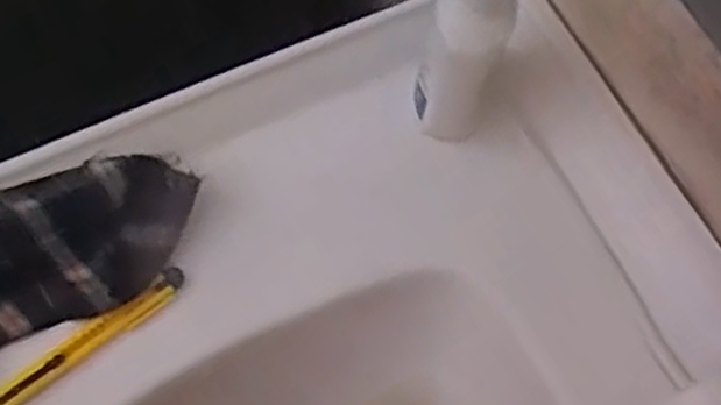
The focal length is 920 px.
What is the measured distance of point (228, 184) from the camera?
1.975ft

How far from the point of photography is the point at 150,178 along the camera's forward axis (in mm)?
580

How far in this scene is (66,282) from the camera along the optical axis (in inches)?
21.03

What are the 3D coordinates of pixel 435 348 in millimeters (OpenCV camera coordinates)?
(49, 97, 610)

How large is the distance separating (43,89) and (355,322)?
34.9 centimetres

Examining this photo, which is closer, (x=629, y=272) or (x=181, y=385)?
(x=181, y=385)

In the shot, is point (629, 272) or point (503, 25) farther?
point (629, 272)

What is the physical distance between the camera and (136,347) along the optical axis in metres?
0.551

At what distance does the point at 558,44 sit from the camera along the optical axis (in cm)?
61.7

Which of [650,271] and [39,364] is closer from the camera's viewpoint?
[39,364]

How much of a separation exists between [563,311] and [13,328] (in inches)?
13.75

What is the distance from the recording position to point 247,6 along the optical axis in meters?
0.808

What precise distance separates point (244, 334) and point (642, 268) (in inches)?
10.32

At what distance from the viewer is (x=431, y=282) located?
0.591 meters

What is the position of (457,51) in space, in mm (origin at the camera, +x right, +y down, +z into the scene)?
(56, -89, 544)

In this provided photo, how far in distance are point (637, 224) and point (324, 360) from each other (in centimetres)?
22.3

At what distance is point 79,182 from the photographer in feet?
1.875

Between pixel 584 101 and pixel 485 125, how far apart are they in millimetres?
66

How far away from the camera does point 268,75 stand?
626 mm

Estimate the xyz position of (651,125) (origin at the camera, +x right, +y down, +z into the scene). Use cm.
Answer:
(18.6, -5.0, 59.9)

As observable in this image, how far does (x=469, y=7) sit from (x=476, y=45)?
2.3 centimetres
